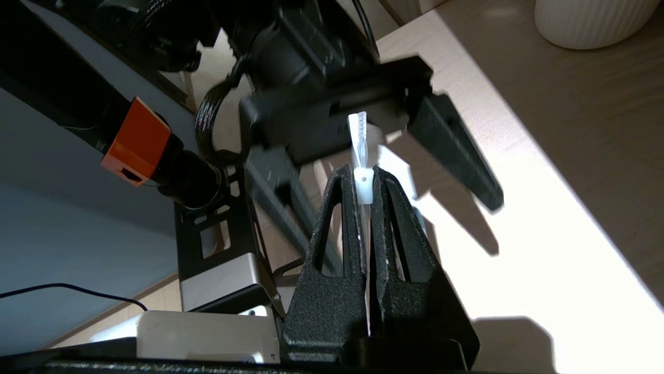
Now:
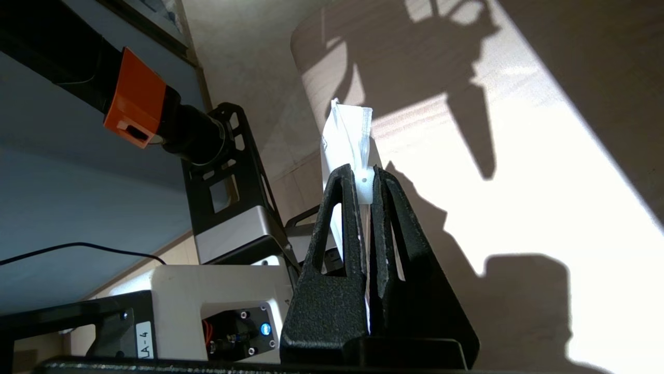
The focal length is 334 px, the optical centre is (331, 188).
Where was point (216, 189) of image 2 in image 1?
[206, 235]
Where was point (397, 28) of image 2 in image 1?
hidden
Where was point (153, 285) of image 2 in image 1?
[139, 332]
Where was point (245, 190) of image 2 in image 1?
[236, 236]
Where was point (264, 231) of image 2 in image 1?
[254, 280]
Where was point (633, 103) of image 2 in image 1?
[611, 171]
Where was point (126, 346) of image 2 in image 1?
out of view
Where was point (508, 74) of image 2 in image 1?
[497, 139]
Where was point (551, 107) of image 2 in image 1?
[538, 171]
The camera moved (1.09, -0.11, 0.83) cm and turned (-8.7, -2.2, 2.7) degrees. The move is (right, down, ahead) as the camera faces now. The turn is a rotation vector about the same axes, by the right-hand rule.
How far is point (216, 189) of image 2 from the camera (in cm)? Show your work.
Match in image 1: (206, 235)
Lens distortion: small
With the camera's turn undone = (206, 235) rotated by (8.7, 2.2, -2.7) degrees = (223, 189)
Disparity in x = 223 - 216 = 7 px, too small to triangulate
Estimated depth ~ 62.2 cm
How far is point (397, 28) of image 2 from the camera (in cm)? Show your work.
Match in image 1: hidden, so can't triangulate
Estimated depth ~ 34.4 cm
